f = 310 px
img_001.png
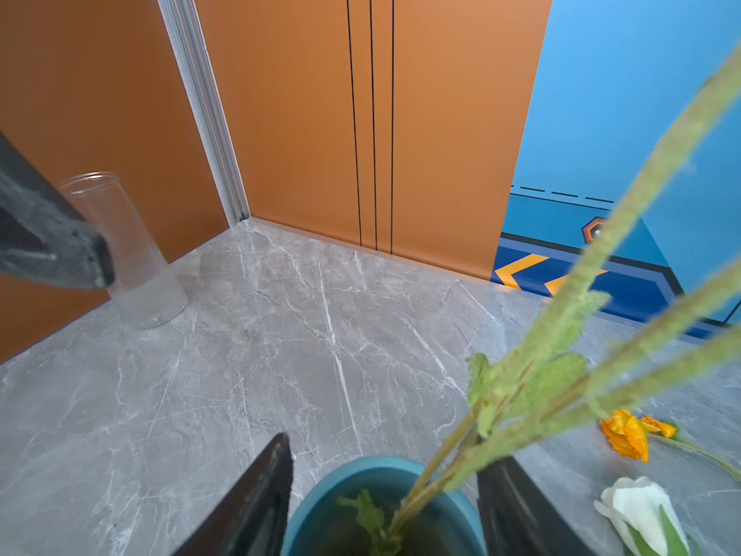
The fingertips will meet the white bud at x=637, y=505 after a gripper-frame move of 215 mm right, 196 mm down and 86 mm forward.
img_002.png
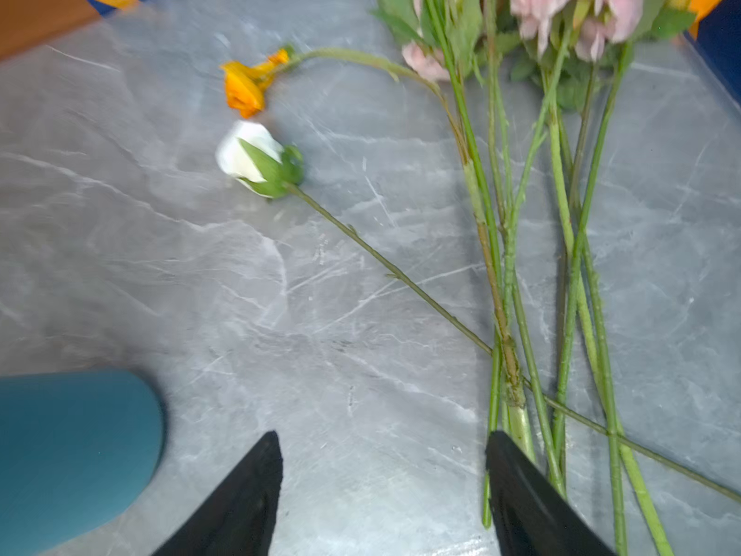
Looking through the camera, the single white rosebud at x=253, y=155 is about 241 mm away.
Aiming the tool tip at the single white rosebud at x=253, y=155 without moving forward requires 97 mm left and 52 mm up.
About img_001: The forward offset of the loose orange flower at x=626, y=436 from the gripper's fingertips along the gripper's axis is 145 mm.
